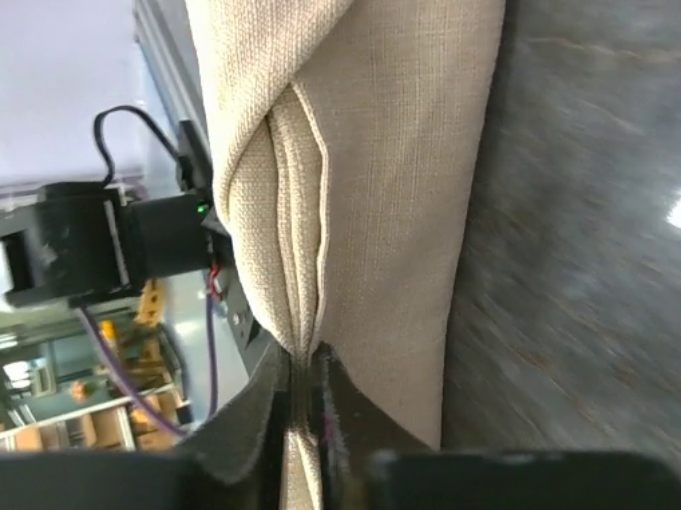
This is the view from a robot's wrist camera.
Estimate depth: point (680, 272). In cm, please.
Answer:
11.3 cm
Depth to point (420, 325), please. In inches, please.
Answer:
6.7 in
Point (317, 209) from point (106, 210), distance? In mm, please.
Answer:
279 mm
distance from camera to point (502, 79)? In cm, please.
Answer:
14.5 cm
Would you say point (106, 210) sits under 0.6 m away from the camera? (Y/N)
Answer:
Y
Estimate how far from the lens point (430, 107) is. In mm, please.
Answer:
138 mm
